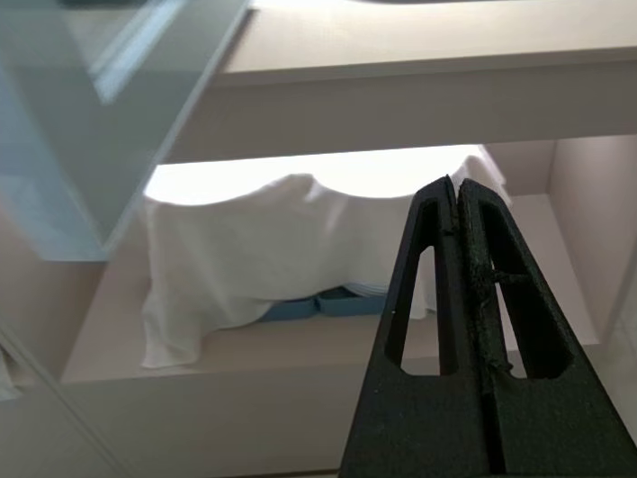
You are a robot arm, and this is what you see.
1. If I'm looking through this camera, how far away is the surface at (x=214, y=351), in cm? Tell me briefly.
The z-distance from the camera to the surface at (x=214, y=351) is 92.5 centimeters.
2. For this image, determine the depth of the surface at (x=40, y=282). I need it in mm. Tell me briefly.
Along the camera's viewing axis, the surface at (x=40, y=282) is 907 millimeters out.
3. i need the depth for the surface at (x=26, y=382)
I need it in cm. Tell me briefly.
Relative to the camera, the surface at (x=26, y=382) sits at a depth of 94.5 centimeters.
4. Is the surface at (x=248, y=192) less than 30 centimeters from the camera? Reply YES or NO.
NO.
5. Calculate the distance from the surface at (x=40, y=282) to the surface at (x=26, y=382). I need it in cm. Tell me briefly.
The straight-line distance between the surface at (x=40, y=282) and the surface at (x=26, y=382) is 15.9 centimeters.
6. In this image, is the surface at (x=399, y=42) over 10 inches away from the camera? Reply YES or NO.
YES.
